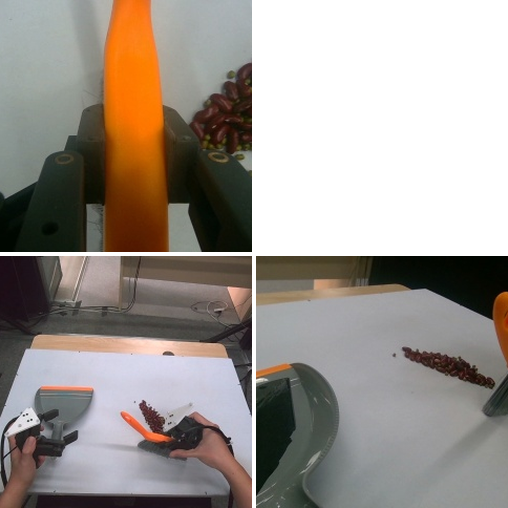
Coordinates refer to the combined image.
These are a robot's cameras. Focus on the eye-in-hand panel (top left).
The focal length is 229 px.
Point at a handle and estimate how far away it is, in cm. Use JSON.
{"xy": [133, 79], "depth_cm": 8.9}
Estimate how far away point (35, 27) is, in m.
0.170
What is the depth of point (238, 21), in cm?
16.4
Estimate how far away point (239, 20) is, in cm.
16.4
